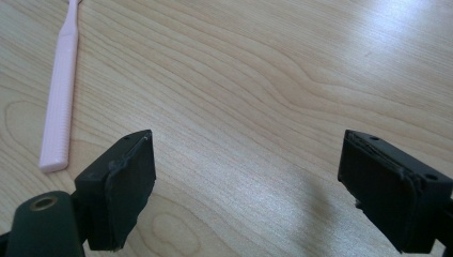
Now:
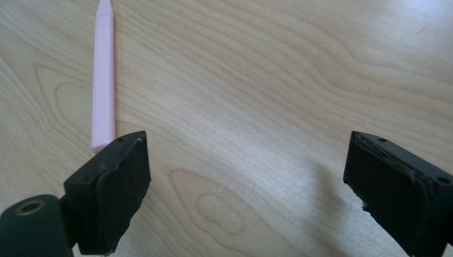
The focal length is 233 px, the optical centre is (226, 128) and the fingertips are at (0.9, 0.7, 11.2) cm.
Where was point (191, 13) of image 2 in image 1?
[157, 35]
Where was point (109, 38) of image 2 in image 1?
[70, 57]
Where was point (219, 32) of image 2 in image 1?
[183, 53]
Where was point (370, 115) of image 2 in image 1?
[325, 130]
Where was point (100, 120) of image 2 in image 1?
[52, 138]
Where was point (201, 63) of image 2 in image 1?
[163, 82]
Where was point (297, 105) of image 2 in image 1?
[256, 122]
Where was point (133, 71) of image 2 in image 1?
[93, 89]
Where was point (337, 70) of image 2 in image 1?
[294, 88]
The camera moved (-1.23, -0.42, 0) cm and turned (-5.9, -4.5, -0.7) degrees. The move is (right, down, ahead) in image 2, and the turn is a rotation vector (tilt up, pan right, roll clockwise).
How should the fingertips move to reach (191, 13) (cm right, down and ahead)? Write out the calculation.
Match in image 1: (157, 35)
Lens distortion: small
Corrected for the turn = (157, 35) rotated by (5.9, 4.5, 0.7) degrees = (175, 7)
Shift in x = 175 - 191 = -16 px
Pixels from centre = 175 - 226 = -51 px
Depth = (focal length · move right - pixels from centre · move ahead) / shift = (233 · (-1.23) - (-51) · 0) / (-16) = (-286.59 - 0) / (-16) = -286.59 / (-16) = 17.9 cm
Right of the camera = (x - centre x) · depth / focal length = (191 - 226) · 17.9 / 233 = -2.7 cm
Down from the camera = (y - centre y) · depth / focal length = (13 - 128) · 17.9 / 233 = -8.8 cm
From the fingertips = (right, down, depth) - fingertips = (-2.7, -8.8, 17.9) - (0.9, 0.7, 11.2) = (-3.6, -9.5, 6.7) cm
If I closed now, would that point be between the fingertips? no
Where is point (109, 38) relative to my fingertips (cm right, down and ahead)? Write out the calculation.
Match in image 1: (70, 57)
Lens distortion: small
Corrected for the turn = (70, 57) rotated by (5.9, 4.5, 0.7) degrees = (91, 32)
Shift in x = 91 - 109 = -18 px
Pixels from centre = 91 - 226 = -135 px
Depth = (focal length · move right - pixels from centre · move ahead) / shift = (233 · (-1.23) - (-135) · 0) / (-18) = (-286.59 - 0) / (-18) = -286.59 / (-18) = 15.9 cm
Right of the camera = (x - centre x) · depth / focal length = (109 - 226) · 15.9 / 233 = -8.0 cm
Down from the camera = (y - centre y) · depth / focal length = (38 - 128) · 15.9 / 233 = -6.1 cm
From the fingertips = (right, down, depth) - fingertips = (-8.0, -6.1, 15.9) - (0.9, 0.7, 11.2) = (-8.9, -6.8, 4.7) cm
If I closed now, would that point be between the fingertips? no
